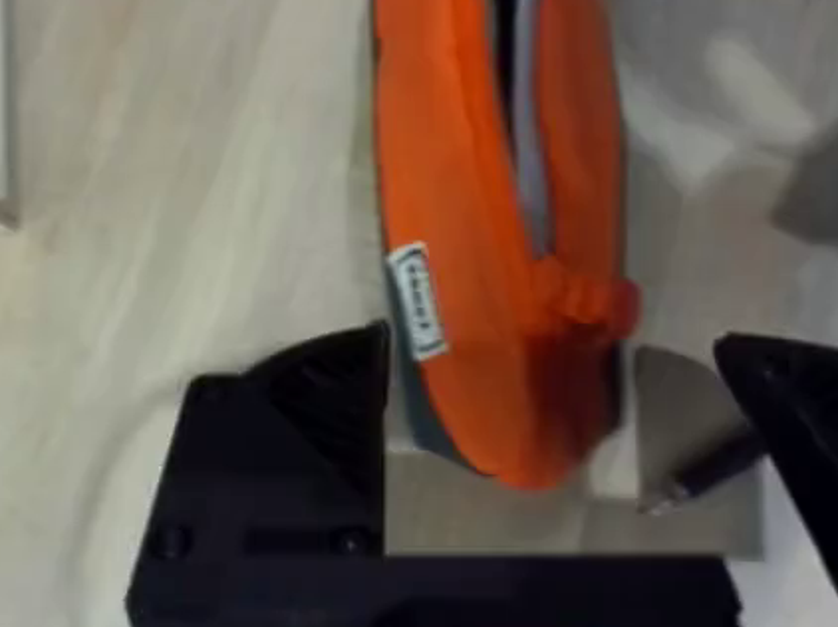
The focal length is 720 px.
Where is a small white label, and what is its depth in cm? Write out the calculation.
Position in the image: (408, 258)
Endpoints: (405, 247), (430, 357)
Apparent size = sqrt((430 - 405)**2 + (357 - 247)**2) = 113 px
Real size ~ 3.8 cm
Distance from the camera = focal length * real size / apparent size = 720 * 3.8 / 113 = 24.2 cm
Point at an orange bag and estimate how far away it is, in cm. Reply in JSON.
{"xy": [519, 316], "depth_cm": 19.1}
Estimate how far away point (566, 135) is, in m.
0.204
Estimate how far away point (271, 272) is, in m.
0.285
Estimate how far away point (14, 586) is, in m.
0.266
